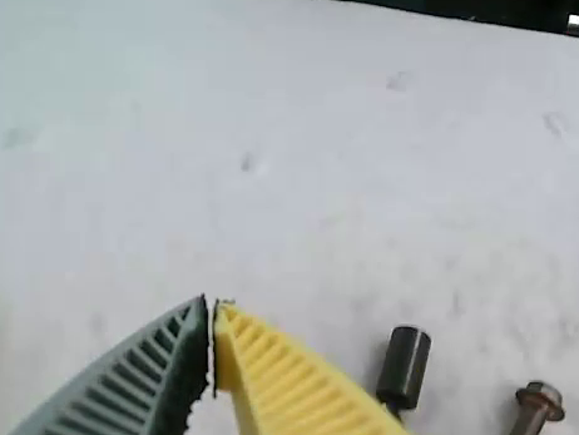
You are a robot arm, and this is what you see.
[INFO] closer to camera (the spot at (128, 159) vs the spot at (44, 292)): The spot at (44, 292)
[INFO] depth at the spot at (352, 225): 307mm
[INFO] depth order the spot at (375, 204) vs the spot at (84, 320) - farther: The spot at (375, 204)
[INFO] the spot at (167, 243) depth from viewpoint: 289mm
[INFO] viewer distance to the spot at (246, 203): 309mm
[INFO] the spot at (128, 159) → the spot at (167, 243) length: 64mm
